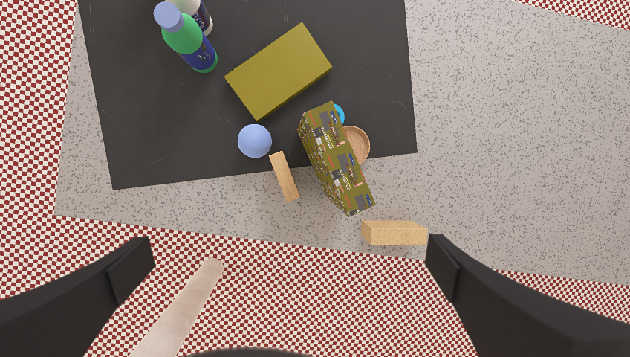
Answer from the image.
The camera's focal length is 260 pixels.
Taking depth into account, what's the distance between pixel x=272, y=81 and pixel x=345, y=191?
25.3 centimetres.
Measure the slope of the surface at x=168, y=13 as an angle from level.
0 deg.
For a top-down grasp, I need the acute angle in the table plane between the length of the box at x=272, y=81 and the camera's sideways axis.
36 deg.
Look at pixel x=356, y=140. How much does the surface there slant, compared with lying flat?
0 deg.
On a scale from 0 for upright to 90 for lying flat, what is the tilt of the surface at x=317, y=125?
90 deg.
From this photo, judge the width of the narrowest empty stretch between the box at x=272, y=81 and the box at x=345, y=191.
5.1 centimetres.
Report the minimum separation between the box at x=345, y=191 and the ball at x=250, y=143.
4.7 centimetres.
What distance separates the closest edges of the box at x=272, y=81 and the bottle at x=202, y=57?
2.9 centimetres.
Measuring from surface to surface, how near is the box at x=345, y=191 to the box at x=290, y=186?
3.9 centimetres.
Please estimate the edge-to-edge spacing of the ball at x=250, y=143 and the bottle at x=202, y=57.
11.6 centimetres.
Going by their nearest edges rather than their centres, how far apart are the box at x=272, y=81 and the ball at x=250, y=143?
0.6 centimetres.
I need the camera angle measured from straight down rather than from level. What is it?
7 deg.
